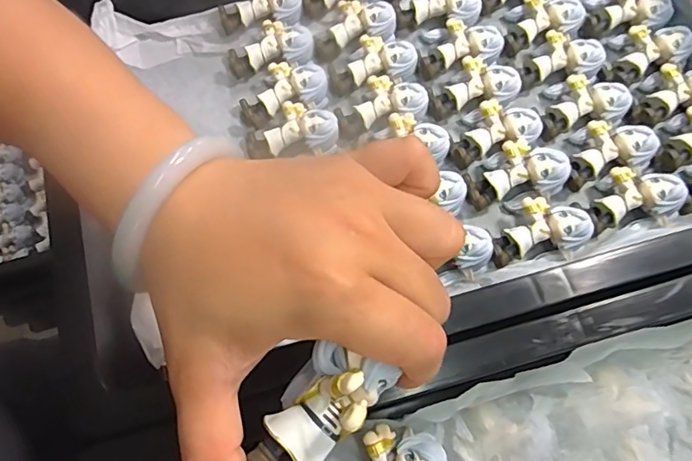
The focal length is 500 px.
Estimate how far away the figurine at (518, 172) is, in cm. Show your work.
Endpoints: (466, 182), (569, 159)
True size ≈ 6.8 cm
Size in pixels = √((569 - 466)² + (182 - 159)²) = 106 px
Distance from the camera = focal length · true size / size in pixels = 500 · 6.8 / 106 = 32.1 cm
